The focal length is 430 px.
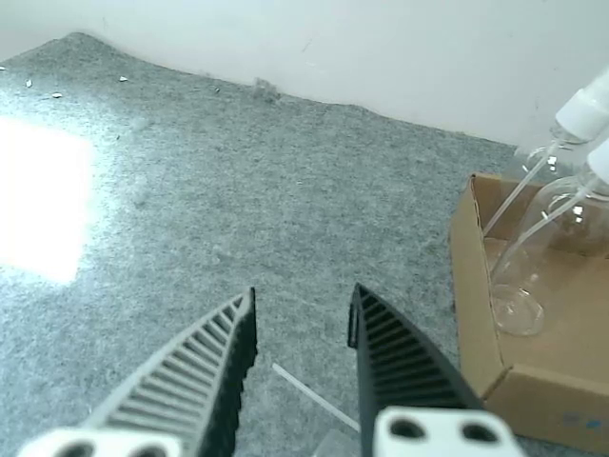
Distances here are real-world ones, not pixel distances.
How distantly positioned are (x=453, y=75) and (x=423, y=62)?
0.123ft

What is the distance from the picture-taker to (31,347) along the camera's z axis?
0.289 meters

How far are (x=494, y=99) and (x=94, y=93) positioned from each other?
469mm

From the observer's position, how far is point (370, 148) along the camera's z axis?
0.481 meters

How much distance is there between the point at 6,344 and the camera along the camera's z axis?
0.947ft

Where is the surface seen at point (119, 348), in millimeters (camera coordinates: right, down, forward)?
(-125, 80, 294)

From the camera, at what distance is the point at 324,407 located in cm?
27.6

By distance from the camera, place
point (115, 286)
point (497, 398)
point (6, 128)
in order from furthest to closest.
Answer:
point (6, 128)
point (115, 286)
point (497, 398)

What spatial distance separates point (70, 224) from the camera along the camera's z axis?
0.371 m

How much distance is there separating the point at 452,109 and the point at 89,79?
0.447 meters

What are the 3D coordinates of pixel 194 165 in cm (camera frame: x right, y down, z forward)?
(-10.9, -6.6, 43.0)

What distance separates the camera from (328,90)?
56.0 cm

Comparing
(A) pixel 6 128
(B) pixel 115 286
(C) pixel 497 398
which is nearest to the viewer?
(C) pixel 497 398

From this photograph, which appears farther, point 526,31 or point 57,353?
point 526,31

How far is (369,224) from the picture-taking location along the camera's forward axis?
1.313 feet

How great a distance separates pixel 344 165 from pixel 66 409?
32.2 cm

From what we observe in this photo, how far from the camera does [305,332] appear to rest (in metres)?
0.311

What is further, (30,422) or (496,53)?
(496,53)

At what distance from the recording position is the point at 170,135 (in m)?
0.456

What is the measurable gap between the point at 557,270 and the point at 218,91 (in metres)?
0.414

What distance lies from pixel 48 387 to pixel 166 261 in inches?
4.60

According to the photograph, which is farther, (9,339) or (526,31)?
(526,31)

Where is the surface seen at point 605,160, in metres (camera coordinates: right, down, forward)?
(0.155, -0.036, 0.220)
